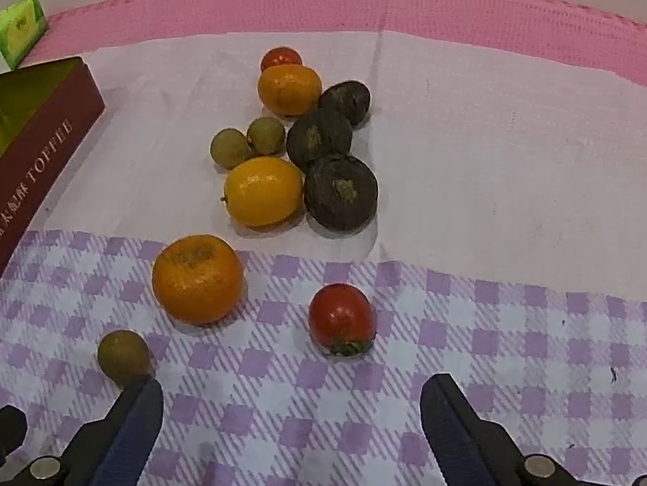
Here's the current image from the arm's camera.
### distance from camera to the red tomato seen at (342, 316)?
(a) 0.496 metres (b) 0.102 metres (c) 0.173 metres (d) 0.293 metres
(c) 0.173 metres

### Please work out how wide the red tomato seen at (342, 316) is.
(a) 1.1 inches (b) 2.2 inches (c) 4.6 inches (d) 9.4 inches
(a) 1.1 inches

